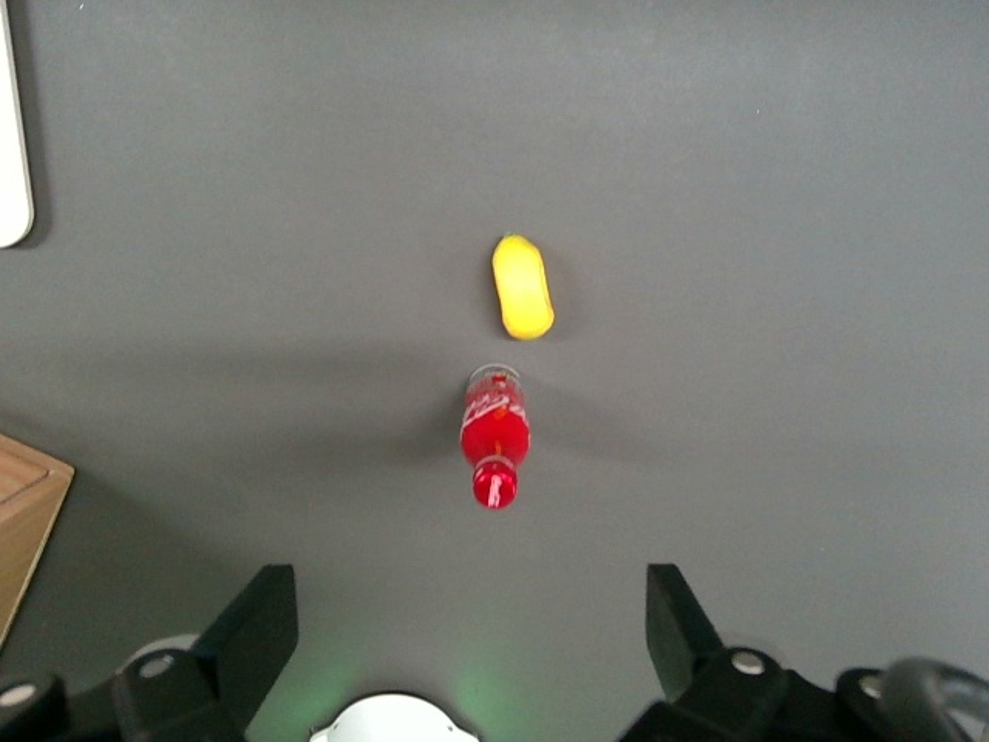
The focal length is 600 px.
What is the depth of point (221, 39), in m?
0.449
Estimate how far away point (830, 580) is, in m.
0.613
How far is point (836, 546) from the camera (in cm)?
60.0
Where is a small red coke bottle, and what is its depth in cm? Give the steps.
Location: (496, 425)
Edges: (461, 437), (529, 437)
Span in pixels = 529 - 461 = 68 px
True span ~ 4.9 cm
Depth = focal length * true span / span in pixels = 600 * 4.9 / 68 = 43.2 cm
